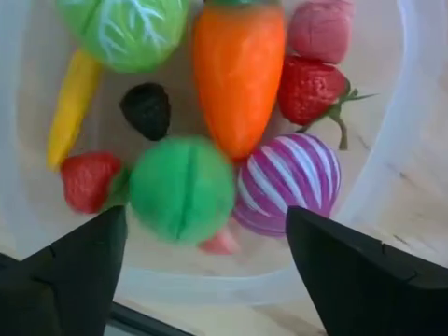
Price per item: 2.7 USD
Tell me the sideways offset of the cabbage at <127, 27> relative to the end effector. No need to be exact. left 3 cm
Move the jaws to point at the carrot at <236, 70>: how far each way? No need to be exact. right 1 cm, up 5 cm
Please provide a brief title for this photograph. Gripper Above Toy Produce
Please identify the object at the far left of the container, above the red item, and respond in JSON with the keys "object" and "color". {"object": "toy banana", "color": "yellow"}
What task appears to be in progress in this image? Picking up toy produce
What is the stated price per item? 2.7 USD
